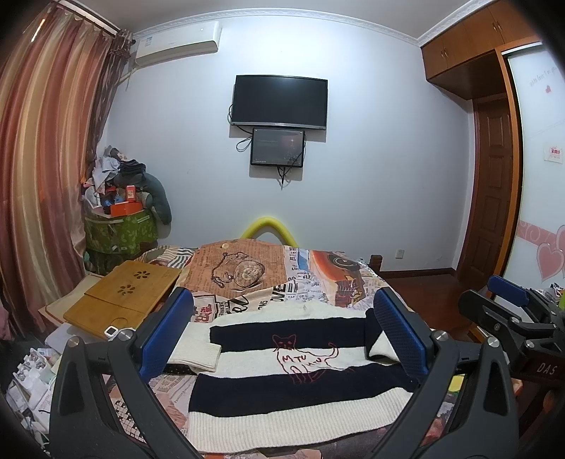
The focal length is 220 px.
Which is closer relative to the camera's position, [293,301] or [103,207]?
[293,301]

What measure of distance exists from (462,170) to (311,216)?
1.783 meters

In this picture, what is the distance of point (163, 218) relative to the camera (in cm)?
164.1

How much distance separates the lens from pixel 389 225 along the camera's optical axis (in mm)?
1808

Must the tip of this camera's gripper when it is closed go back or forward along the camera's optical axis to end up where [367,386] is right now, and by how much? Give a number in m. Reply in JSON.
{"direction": "forward", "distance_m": 0.129}

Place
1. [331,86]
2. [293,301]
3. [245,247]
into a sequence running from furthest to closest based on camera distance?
[331,86] > [245,247] > [293,301]

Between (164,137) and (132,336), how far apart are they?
1.948 metres

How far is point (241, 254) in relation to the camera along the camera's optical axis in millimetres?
941

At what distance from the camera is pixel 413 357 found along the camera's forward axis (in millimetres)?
62

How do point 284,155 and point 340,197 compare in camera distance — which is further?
point 340,197

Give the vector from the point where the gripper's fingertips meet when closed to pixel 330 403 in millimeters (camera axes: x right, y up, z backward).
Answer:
(69, -217, -100)

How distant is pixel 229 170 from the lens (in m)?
1.651

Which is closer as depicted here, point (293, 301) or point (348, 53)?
point (293, 301)

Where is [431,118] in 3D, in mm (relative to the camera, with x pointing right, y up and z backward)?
(1441, 1060, -1545)

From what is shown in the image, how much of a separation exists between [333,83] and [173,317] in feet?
6.317

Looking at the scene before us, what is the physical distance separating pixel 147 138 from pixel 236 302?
172.1 cm

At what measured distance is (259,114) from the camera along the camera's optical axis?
58.20 inches

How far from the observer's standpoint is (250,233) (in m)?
1.740

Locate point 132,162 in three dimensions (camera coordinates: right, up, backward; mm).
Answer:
(-1193, 518, -1361)

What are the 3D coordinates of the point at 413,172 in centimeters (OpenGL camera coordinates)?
(119.2, 51.1, -168.4)

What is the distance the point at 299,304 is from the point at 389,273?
1.710m

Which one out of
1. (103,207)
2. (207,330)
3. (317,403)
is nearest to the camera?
(317,403)

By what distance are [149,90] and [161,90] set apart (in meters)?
0.147

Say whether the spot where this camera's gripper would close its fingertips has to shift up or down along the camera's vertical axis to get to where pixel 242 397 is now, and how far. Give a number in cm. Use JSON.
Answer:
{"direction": "down", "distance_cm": 22.1}

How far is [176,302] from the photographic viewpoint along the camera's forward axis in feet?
0.297

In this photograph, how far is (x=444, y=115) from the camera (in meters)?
1.529

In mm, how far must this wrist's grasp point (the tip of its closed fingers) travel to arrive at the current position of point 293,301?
521
